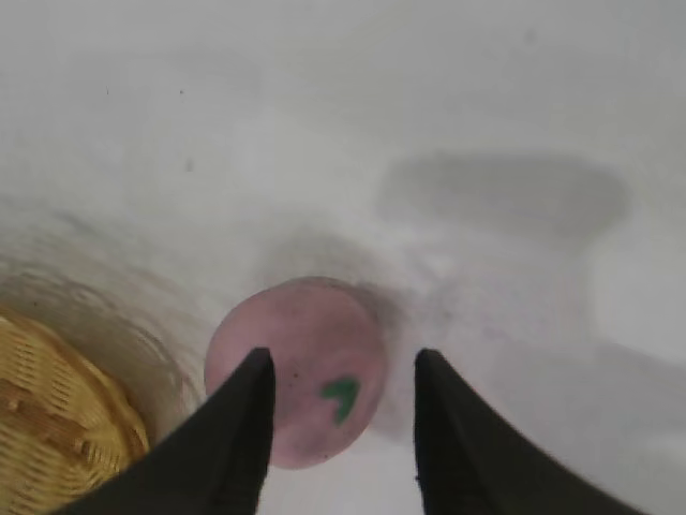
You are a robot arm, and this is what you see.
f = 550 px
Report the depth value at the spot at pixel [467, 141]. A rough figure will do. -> ~0.21 metres
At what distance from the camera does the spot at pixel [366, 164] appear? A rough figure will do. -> ~0.22 metres
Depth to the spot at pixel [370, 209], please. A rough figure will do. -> ~0.22 metres
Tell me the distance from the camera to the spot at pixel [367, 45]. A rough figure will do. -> ~0.22 metres
